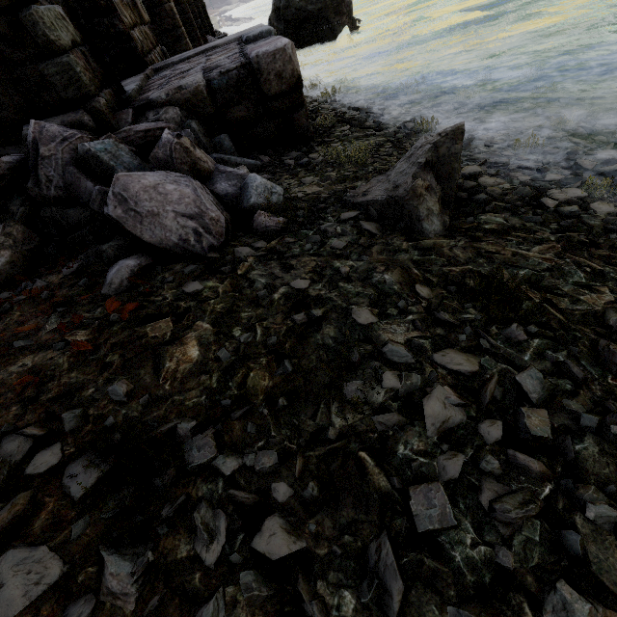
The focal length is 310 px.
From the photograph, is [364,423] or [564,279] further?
[564,279]

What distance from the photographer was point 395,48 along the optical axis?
519 inches

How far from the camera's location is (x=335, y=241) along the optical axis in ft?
7.68

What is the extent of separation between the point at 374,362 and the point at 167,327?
3.92 ft

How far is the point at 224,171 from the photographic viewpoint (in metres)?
3.13

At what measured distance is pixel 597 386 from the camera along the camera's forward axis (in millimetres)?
1317

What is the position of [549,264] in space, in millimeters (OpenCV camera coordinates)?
(1541, -280, 1969)

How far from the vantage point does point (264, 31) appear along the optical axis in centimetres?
477

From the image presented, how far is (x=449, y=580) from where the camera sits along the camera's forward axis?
89 centimetres

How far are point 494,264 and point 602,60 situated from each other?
27.1ft

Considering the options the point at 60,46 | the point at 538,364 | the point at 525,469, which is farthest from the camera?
the point at 60,46

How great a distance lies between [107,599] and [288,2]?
29.7 meters

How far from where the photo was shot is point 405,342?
5.18 ft

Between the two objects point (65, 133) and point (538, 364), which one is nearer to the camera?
point (538, 364)

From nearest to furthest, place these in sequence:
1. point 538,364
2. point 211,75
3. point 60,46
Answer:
point 538,364
point 60,46
point 211,75

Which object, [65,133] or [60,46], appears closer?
[65,133]

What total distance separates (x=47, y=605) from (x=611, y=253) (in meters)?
3.20

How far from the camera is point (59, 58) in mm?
3137

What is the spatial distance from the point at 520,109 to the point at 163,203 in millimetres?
5737

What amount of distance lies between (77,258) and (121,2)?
6342mm

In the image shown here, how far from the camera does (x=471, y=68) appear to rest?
325 inches

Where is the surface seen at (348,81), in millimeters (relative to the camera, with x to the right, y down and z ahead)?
(1202, -6819, 9266)

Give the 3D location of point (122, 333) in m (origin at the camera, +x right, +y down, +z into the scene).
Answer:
(-1.08, 0.14, 1.79)
